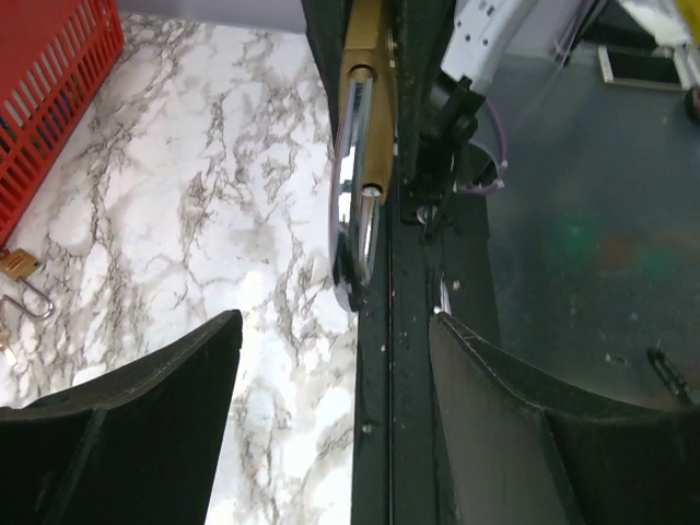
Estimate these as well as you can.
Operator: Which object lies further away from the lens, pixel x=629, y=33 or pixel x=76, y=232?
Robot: pixel x=629, y=33
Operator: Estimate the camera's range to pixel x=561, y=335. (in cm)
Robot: 48.8
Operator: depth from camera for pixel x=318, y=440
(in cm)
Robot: 41.0
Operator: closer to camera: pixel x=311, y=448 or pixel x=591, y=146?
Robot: pixel x=311, y=448
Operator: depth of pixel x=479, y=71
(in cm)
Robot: 42.8
